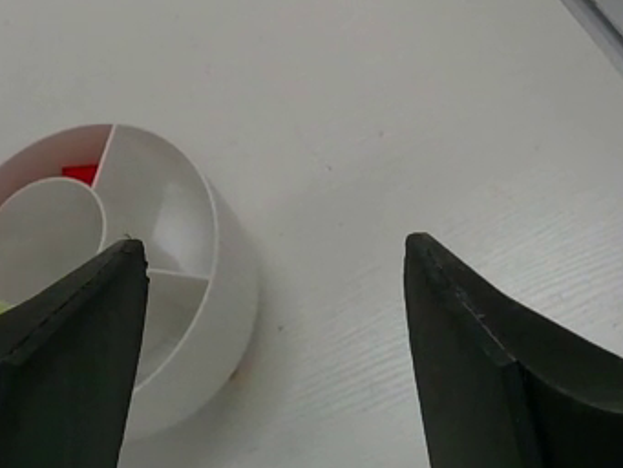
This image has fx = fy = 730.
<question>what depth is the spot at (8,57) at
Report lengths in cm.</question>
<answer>~52.4 centimetres</answer>
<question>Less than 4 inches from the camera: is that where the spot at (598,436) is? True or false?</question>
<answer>true</answer>
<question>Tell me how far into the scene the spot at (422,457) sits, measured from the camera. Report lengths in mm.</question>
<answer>~364 millimetres</answer>
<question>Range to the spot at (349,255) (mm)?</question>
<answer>~410 millimetres</answer>
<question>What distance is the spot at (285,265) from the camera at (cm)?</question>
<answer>~41.6 centimetres</answer>
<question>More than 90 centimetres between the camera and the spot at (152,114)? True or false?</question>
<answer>false</answer>
